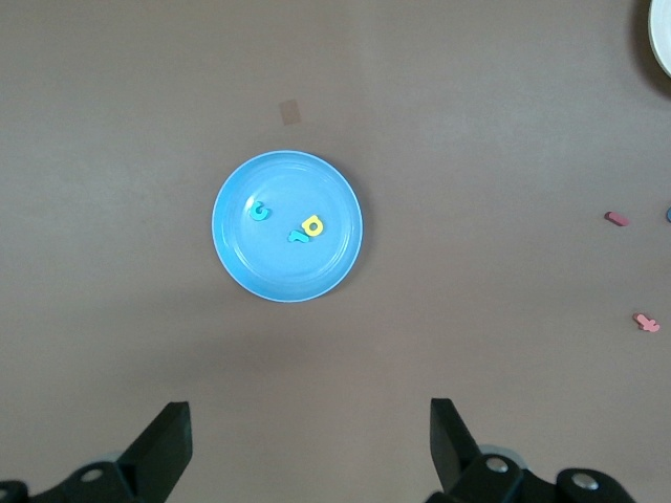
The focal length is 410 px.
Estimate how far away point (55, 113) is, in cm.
54.4
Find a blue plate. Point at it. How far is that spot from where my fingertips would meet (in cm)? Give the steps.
Where the fingertips would meet: at (313, 409), depth ≈ 16.4 cm
Blue plate: at (285, 261), depth ≈ 55.3 cm
Ahead = object depth − fingertip depth = 55.3 − 16.4 = 38.9 cm
Right of the fingertips ≈ -6.2 cm
Down from the fingertips ≈ -5.5 cm
Total distance = √(ahead² + right² + down²) = √(38.9² + (-6.2)² + (-5.5)²) = 39.8 cm
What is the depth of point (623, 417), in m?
0.567
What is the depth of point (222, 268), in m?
0.565
